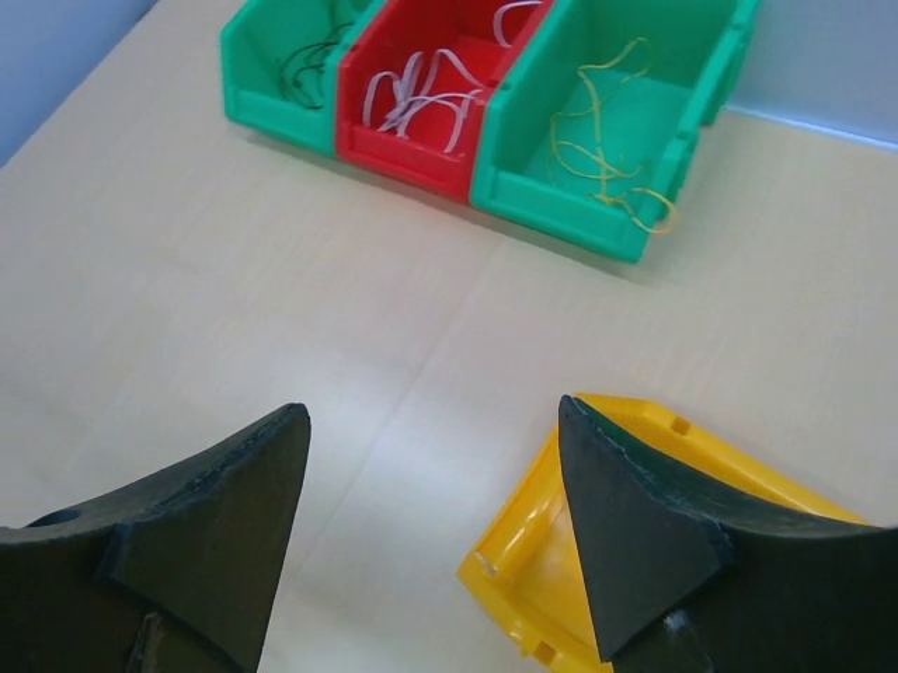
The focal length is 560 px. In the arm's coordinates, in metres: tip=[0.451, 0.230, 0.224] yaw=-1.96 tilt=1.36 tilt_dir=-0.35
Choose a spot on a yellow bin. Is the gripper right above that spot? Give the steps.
Yellow bin: pixel (522, 574)
Spot straight below the gripper: (502, 516)
Error right in the image ~ 0.007 m
Error up in the image ~ -0.026 m
Image right, in the arm's axes = (cos(yaw), sin(yaw)) = (cos(-1.96), sin(-1.96)) = (-0.379, -0.925)
Image up, in the arm's axes = (-sin(yaw), cos(yaw)) = (0.925, -0.379)
Move = error right * image right + error up * image up = 0.007 * (-0.379, -0.925) + (-0.026) * (0.925, -0.379) = (-0.027, 0.003) m
New position = tip + move = (0.451, 0.230) + (-0.027, 0.003) = (0.424, 0.233) m
Length of the move = sqrt((-0.027)**2 + 0.003**2) = 0.027 m
Lined up (within 0.02 m)? 0.027 >= 0.02, so no
